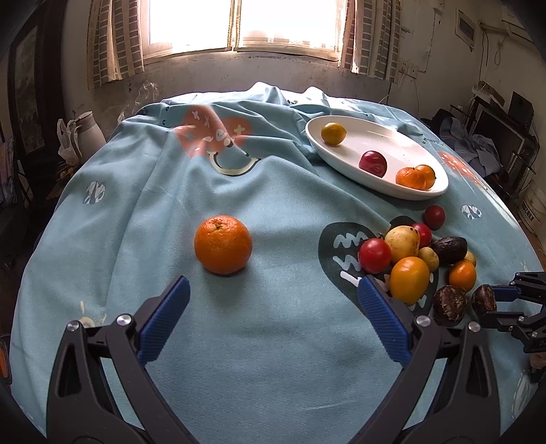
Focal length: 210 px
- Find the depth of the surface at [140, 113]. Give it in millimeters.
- The surface at [140, 113] sits about 406 mm away.
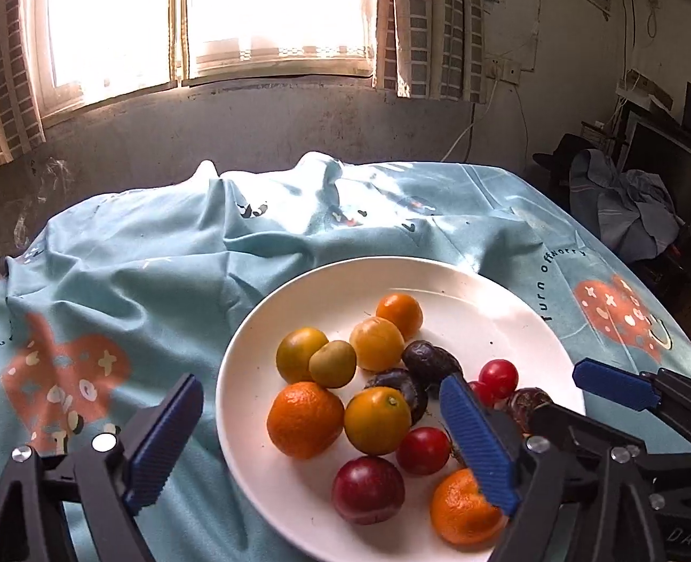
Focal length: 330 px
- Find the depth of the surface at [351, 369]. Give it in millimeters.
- The surface at [351, 369] sits about 186 mm away.
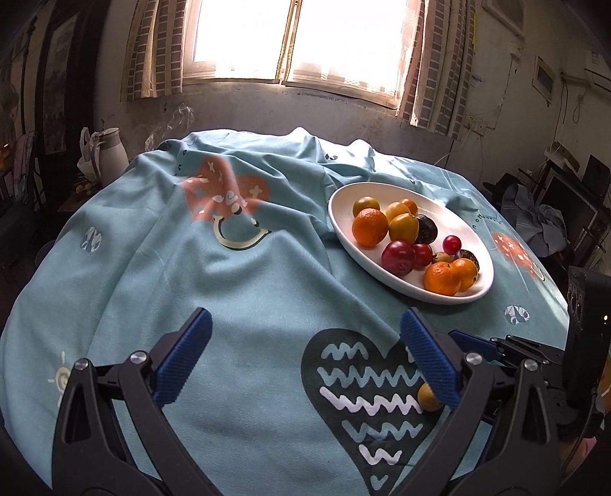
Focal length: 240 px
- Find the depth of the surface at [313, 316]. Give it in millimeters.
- The surface at [313, 316] sits about 199 mm away.
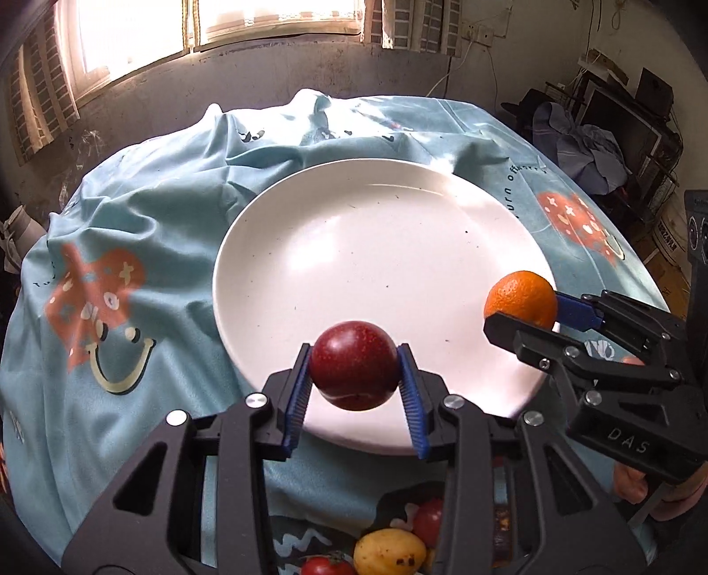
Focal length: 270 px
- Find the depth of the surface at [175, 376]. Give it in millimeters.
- The surface at [175, 376] sits about 137 mm away.
